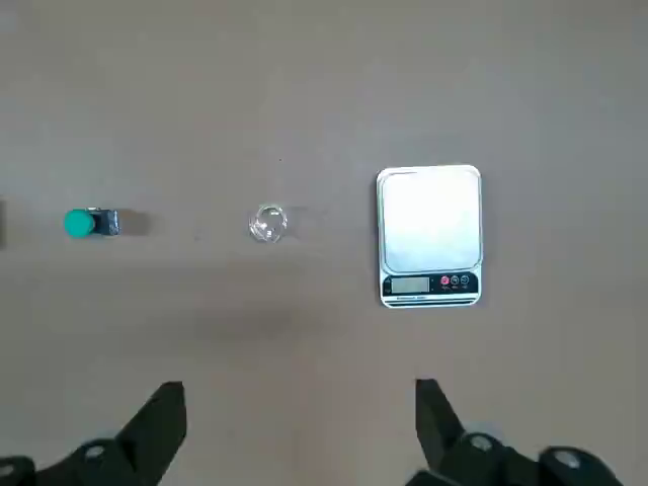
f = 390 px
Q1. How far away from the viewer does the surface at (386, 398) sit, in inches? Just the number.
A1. 23.8

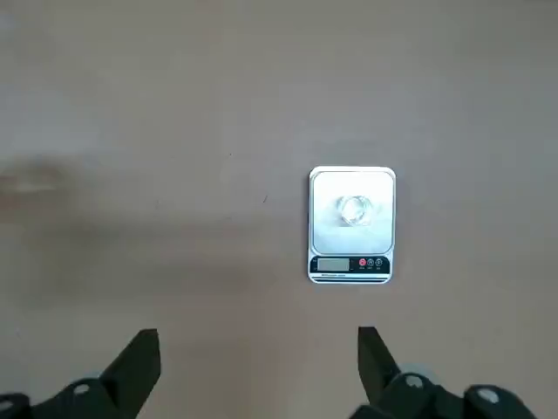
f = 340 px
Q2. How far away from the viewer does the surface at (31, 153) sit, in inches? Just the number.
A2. 23.4

